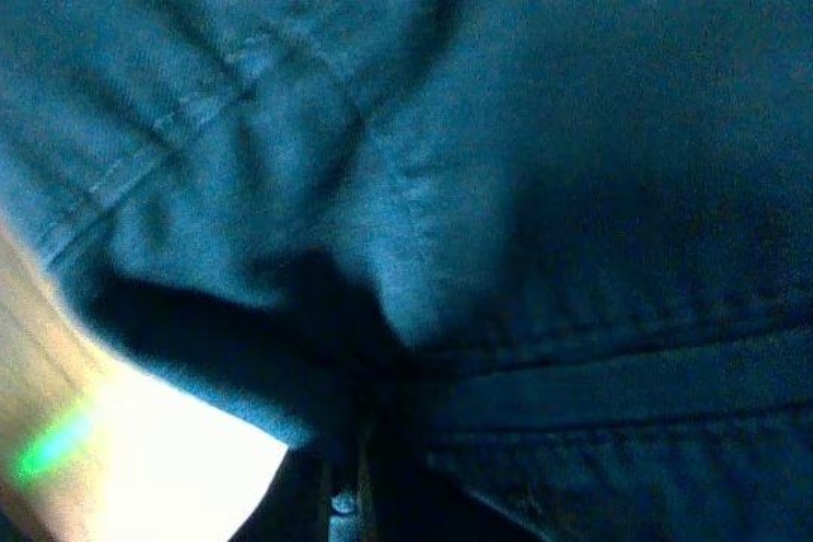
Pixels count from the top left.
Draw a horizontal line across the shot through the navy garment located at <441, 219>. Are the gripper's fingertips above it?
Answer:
No.
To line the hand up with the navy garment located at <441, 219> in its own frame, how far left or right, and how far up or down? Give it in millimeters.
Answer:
The gripper should go 20 mm right and 39 mm up.
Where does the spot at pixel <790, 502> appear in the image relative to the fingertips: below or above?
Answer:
In the image, the spot at pixel <790, 502> is below the fingertips.
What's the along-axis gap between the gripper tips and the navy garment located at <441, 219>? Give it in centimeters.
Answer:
2.2 cm in the pointing direction.
